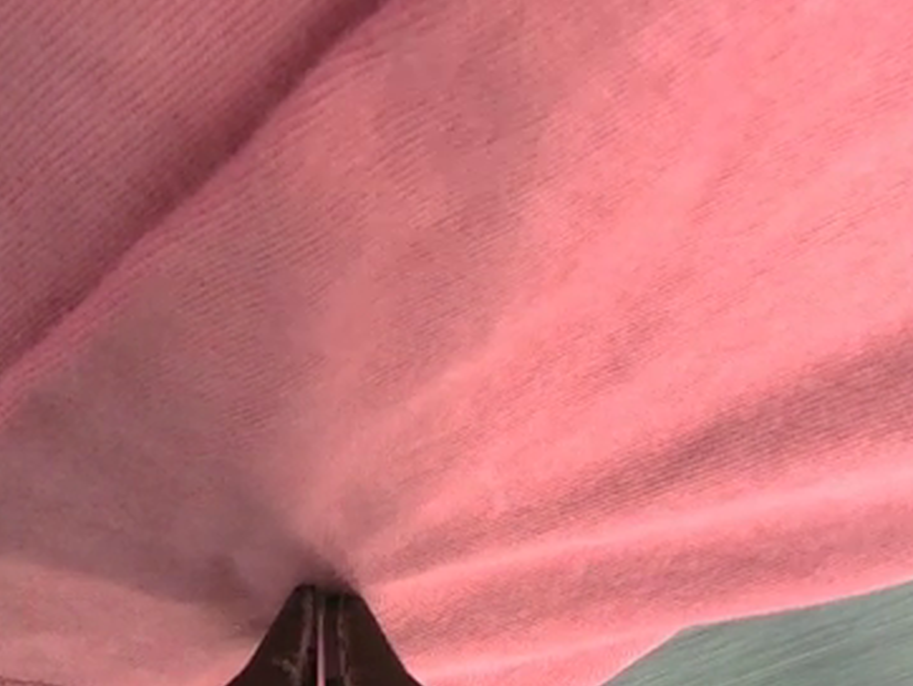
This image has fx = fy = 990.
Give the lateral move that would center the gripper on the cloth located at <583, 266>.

2.6 cm to the right.

